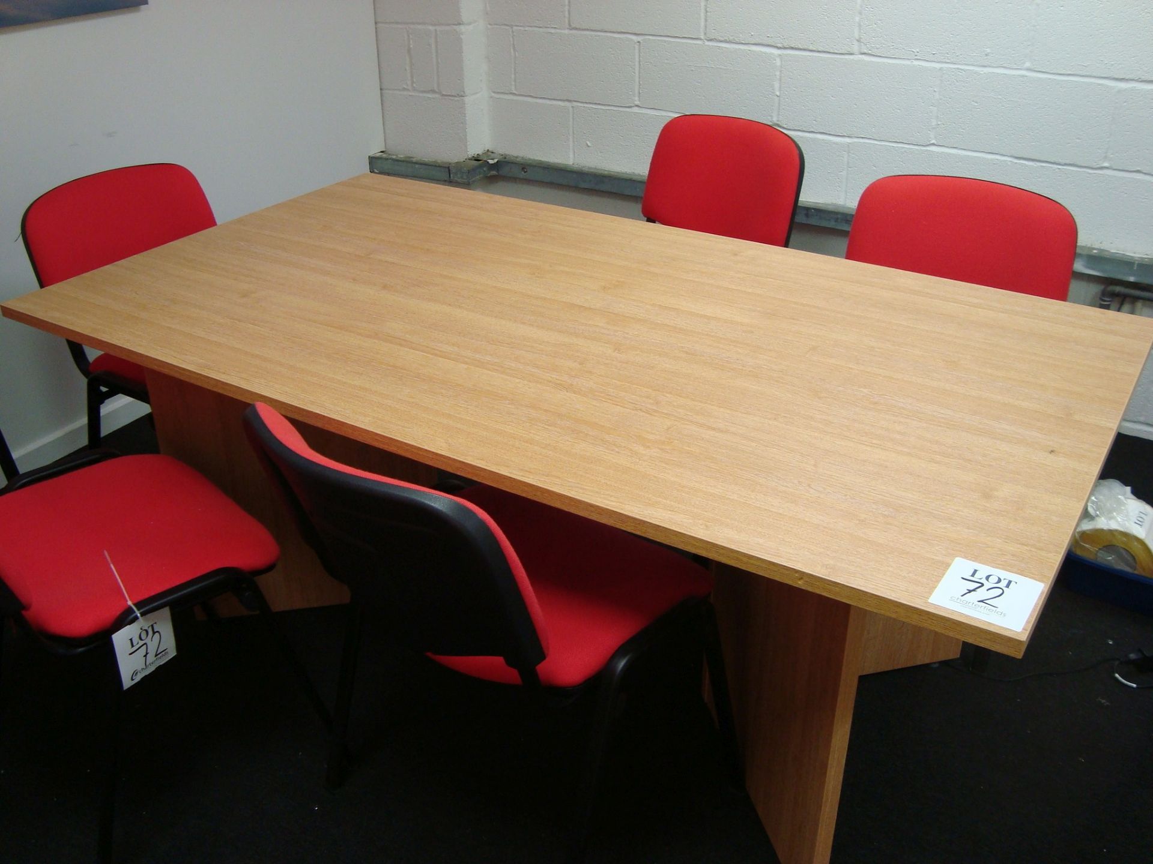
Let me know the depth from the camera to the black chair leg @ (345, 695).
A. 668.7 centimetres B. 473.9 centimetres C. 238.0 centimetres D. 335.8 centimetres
C. 238.0 centimetres
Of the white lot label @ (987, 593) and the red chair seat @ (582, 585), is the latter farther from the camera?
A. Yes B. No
A. Yes
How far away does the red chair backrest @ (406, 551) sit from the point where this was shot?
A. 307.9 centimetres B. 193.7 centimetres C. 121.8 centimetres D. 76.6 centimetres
B. 193.7 centimetres
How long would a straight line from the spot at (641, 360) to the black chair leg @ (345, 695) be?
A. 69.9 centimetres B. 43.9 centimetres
A. 69.9 centimetres
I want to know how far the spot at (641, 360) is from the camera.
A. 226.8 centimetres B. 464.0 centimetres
A. 226.8 centimetres
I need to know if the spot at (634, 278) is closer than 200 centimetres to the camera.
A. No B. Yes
A. No
